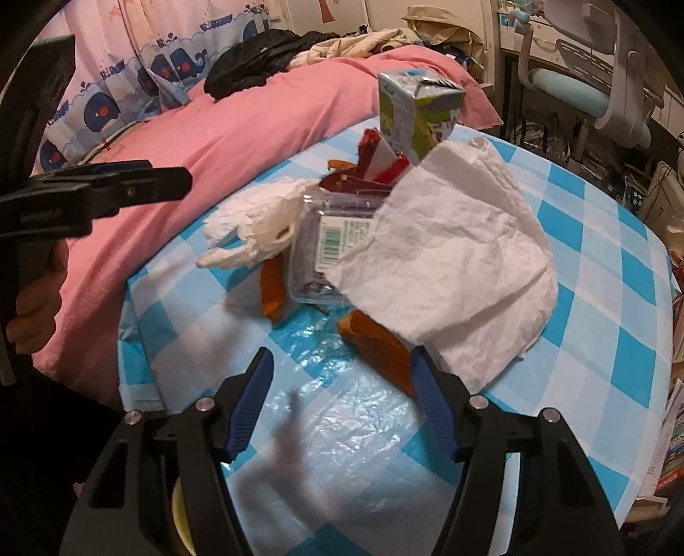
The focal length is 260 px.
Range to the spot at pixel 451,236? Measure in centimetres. 10.9 centimeters
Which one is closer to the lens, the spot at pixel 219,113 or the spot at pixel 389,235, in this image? The spot at pixel 389,235
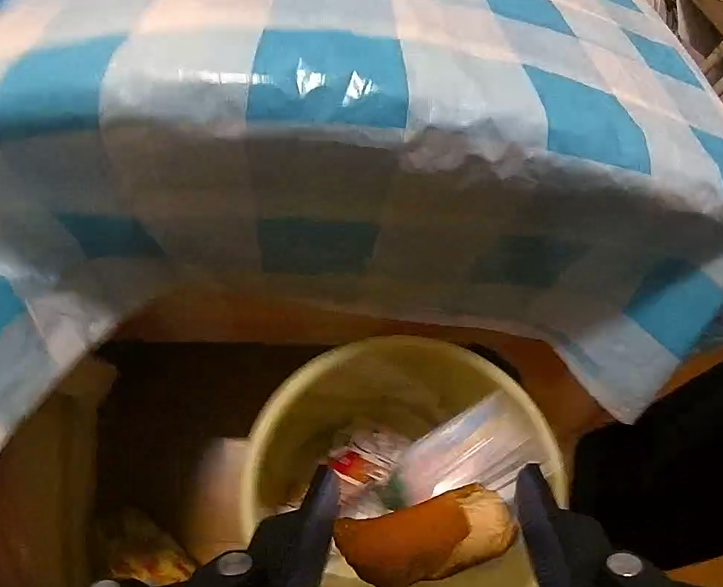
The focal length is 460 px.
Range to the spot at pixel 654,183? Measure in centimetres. 17.7 centimeters
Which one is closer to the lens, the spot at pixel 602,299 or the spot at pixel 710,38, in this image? The spot at pixel 602,299
